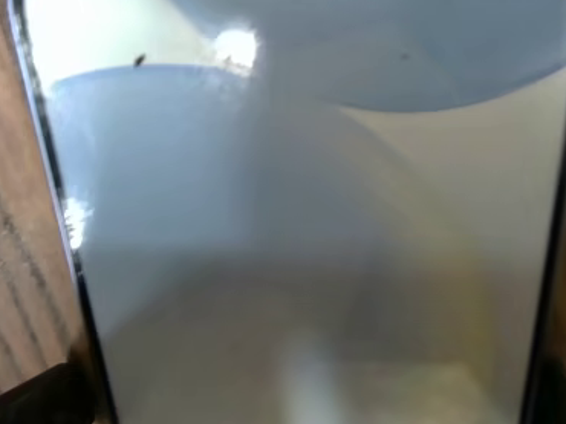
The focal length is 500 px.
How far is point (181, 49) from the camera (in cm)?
6.7
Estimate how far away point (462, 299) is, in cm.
8.3
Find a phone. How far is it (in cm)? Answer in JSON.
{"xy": [306, 98], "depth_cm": 7.0}
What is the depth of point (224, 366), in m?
0.09
